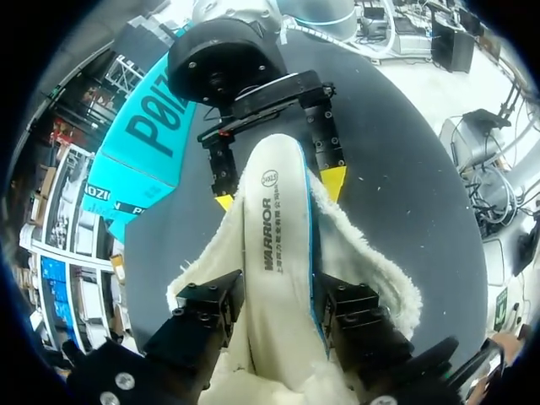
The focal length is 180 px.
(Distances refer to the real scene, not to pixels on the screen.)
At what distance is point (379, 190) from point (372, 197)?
1.0 centimetres

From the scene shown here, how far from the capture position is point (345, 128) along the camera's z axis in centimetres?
17.1

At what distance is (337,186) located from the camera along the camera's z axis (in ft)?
0.43

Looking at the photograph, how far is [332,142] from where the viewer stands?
12.4 centimetres

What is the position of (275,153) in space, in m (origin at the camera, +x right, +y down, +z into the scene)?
(0.000, -0.045, 0.140)

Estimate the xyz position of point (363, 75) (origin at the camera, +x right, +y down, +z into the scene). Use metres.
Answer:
(0.126, -0.192, 0.181)

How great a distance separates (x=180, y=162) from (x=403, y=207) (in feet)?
1.09

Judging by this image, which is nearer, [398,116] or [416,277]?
[416,277]

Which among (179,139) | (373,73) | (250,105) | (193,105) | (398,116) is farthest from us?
(193,105)

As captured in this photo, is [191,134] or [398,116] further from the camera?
[191,134]

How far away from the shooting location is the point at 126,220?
32.3 centimetres

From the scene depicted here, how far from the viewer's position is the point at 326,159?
4.96 inches

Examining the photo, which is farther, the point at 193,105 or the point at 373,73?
the point at 193,105

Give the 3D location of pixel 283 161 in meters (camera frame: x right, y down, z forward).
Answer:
(0.006, -0.036, 0.136)

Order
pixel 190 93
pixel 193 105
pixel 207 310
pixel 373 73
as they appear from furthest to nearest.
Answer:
pixel 193 105 → pixel 373 73 → pixel 190 93 → pixel 207 310

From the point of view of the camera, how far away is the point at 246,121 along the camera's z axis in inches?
5.55

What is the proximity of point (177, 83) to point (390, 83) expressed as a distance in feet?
0.82

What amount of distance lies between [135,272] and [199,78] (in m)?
0.38

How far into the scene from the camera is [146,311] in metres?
0.23

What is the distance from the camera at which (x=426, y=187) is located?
0.12 metres

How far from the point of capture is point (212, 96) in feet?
0.37

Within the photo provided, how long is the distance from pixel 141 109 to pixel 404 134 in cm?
38.2

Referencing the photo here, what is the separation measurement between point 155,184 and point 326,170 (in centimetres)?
25.8
